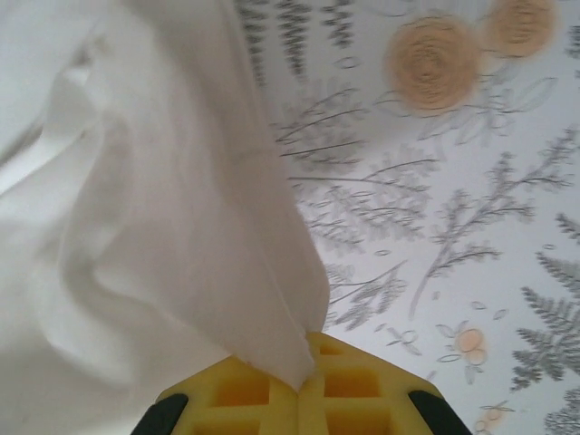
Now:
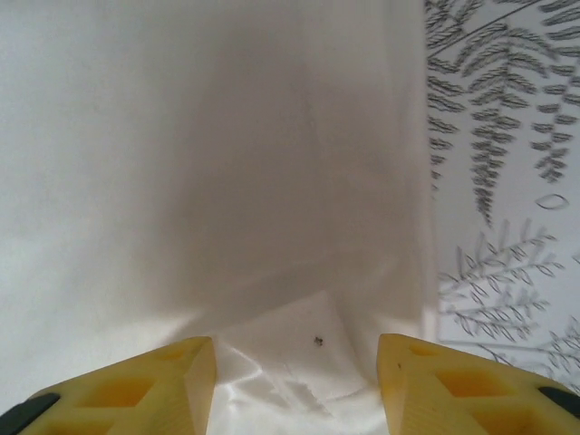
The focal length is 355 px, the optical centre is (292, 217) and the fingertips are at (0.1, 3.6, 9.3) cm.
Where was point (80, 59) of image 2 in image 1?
out of view
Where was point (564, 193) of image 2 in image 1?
[355, 55]
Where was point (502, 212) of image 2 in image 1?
[312, 73]
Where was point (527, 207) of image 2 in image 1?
[330, 68]
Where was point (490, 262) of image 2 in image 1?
[312, 112]
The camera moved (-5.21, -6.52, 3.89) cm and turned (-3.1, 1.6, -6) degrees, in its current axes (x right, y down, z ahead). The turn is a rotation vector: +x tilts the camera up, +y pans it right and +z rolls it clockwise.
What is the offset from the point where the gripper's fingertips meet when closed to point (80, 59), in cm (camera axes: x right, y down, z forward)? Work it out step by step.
Match in image 1: out of view, so can't triangulate
Depth ≈ 8.9 cm
Right of the camera = (x − centre x) × depth ÷ focal length = (80 − 292) × 8.9 ÷ 355 = -5.3 cm
Down from the camera = (y − centre y) × depth ÷ focal length = (59 − 217) × 8.9 ÷ 355 = -4.0 cm
Offset = (right, down, depth) − fingertips = (-5.3, -4.0, 8.9) − (0.1, 3.6, 9.3) = (-5.4, -7.6, -0.4) cm
Between the fingers? no
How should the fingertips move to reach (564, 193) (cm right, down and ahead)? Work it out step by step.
Match in image 1: (355, 55)
Lens distortion: small
Corrected for the turn = (355, 55) rotated by (3.1, -1.6, 6) degrees = (364, 39)
Disparity in x = 364 − 564 = -200 px
Pixels from centre = 364 − 292 = 72 px
Depth = (focal length × move right − pixels from centre × move ahead) ÷ disparity = (355 × (-5.21) − 72 × 3.89) ÷ (-200) = (-1849.55 − 280.08) ÷ (-200) = -2129.63 ÷ (-200) = 10.6 cm
Right of the camera = (x − centre x) × depth ÷ focal length = (564 − 292) × 10.6 ÷ 355 = 8.1 cm
Down from the camera = (y − centre y) × depth ÷ focal length = (193 − 217) × 10.6 ÷ 355 = -0.7 cm
Offset = (right, down, depth) − fingertips = (8.1, -0.7, 10.6) − (0.1, 3.6, 9.3) = (8.0, -4.3, 1.3) cm
Between the fingers? no
